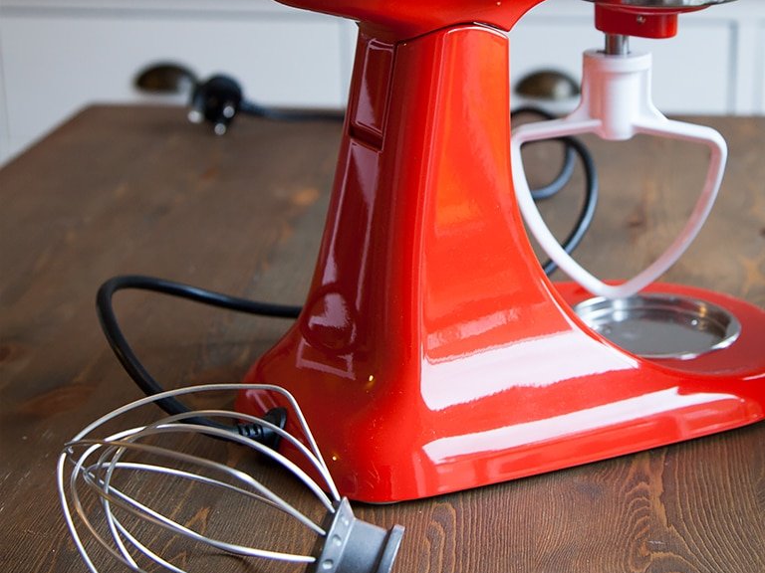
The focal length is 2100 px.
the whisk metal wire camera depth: 36.5 inches
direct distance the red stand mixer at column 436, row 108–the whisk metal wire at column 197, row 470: 7.5 inches
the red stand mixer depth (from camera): 36.5 inches
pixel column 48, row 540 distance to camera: 35.1 inches
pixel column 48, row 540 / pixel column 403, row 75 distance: 9.9 inches
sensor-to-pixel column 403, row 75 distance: 36.4 inches
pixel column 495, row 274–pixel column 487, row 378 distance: 1.8 inches
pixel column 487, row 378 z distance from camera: 36.8 inches
